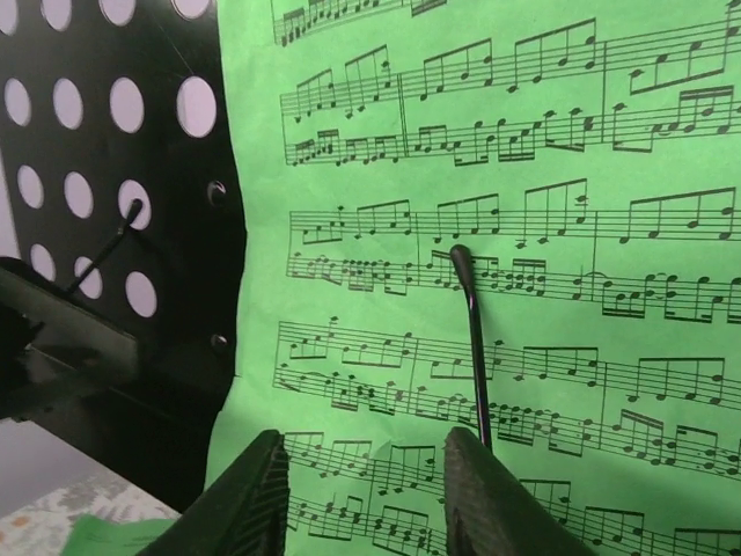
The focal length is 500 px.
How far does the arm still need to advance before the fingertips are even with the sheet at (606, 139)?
About 4.9 centimetres.
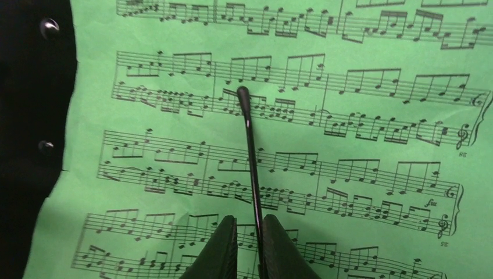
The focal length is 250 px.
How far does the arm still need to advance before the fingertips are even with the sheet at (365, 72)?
About 3.8 centimetres.
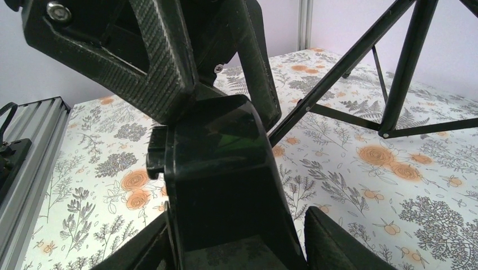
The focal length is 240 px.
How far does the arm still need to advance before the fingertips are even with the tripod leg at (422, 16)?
About 20.7 centimetres.
